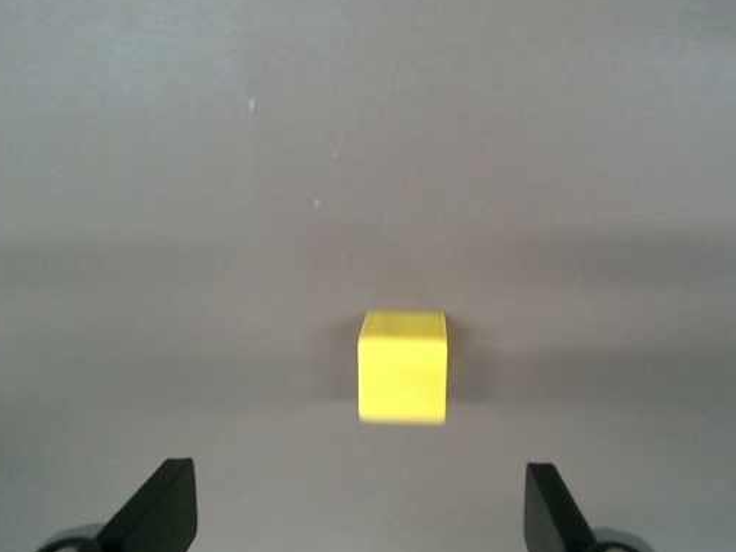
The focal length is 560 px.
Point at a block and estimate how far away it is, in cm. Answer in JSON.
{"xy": [402, 368], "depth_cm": 31.0}
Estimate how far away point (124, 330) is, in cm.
36.8
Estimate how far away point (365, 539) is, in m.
0.398
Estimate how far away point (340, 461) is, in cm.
38.3
